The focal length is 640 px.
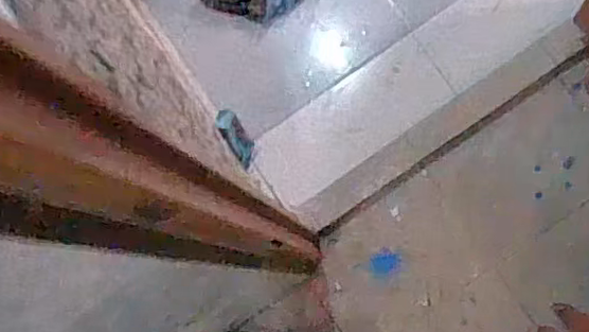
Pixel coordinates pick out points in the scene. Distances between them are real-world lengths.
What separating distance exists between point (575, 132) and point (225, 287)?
68.9cm

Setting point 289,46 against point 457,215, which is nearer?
point 457,215

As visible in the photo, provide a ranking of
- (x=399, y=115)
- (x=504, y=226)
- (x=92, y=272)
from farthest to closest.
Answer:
(x=399, y=115)
(x=504, y=226)
(x=92, y=272)

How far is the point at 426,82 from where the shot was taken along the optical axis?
123.7cm

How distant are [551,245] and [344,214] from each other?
378 mm

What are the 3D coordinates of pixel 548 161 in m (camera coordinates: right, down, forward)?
(0.461, -0.008, 1.120)

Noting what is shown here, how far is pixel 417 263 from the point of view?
1.143m

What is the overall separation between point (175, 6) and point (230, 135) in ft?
0.944

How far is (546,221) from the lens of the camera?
110.7 centimetres

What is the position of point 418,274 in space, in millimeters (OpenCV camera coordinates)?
(230, 199, 1139)

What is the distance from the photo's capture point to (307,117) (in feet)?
4.239

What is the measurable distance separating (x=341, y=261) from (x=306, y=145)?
0.825 ft

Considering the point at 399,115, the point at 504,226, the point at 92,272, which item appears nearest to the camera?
the point at 92,272

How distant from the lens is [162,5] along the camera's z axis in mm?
1342

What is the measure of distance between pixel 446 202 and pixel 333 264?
239 millimetres

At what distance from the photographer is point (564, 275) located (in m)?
1.077

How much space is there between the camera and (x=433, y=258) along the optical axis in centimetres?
113.8

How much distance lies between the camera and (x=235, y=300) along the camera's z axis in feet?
3.752

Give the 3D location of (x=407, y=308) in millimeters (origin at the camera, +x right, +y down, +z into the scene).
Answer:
(208, 261, 1132)

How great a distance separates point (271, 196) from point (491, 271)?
43.3 centimetres

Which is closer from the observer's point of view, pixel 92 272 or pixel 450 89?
pixel 92 272

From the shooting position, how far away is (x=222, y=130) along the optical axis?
125.7 cm

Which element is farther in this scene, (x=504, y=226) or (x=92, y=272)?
(x=504, y=226)
